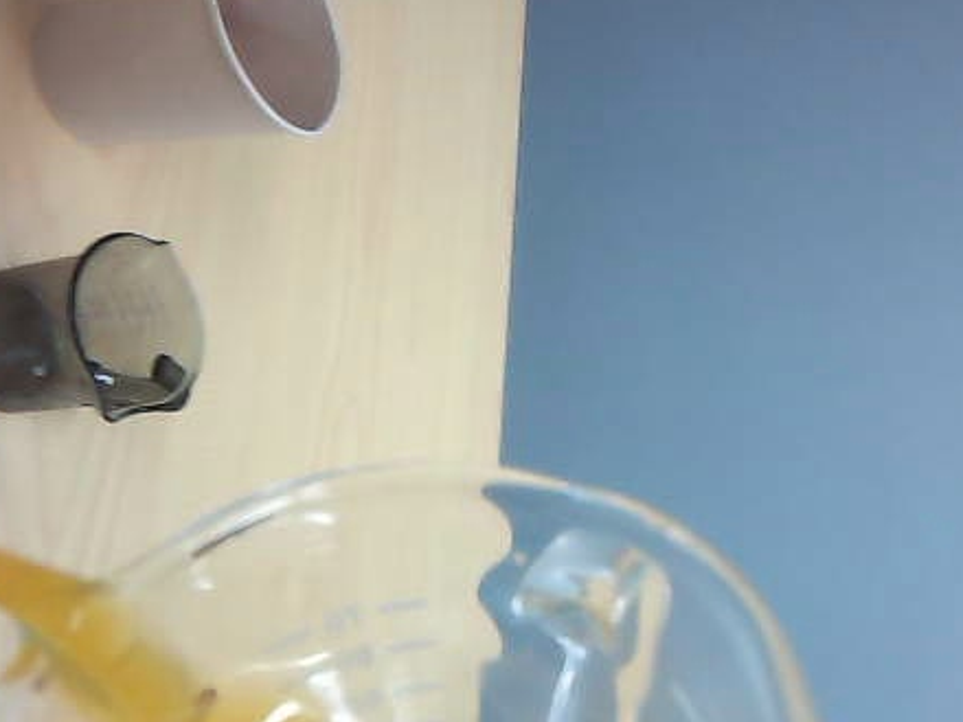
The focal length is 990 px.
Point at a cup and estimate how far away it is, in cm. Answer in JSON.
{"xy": [165, 51], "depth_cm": 34.2}
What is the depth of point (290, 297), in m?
0.509
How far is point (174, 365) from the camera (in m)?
0.364
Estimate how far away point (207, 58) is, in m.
0.335
